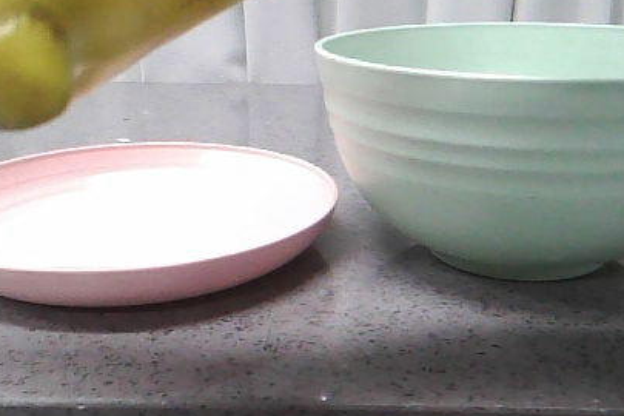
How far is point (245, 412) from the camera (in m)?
0.25
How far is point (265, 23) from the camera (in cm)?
80.6
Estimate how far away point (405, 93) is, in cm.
27.5
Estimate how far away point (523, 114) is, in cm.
25.9
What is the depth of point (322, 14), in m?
0.84
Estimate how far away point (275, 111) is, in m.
0.85
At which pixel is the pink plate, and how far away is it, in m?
(22, 227), 0.400 m
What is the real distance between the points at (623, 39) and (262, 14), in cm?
48.5
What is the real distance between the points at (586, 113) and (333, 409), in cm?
13.1
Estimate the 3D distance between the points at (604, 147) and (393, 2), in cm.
61.0
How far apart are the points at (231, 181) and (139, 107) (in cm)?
45.7
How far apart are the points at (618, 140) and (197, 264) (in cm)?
15.9
